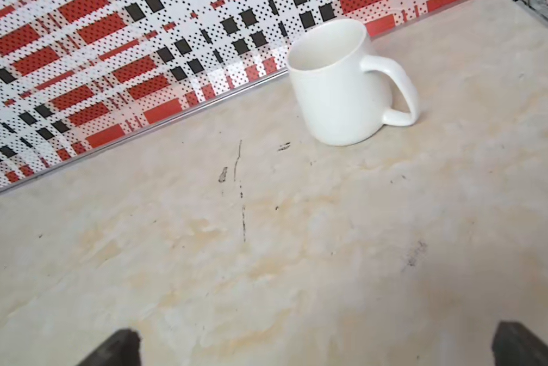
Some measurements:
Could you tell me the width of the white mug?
around 9.7 centimeters
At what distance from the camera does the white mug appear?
around 31.8 centimeters
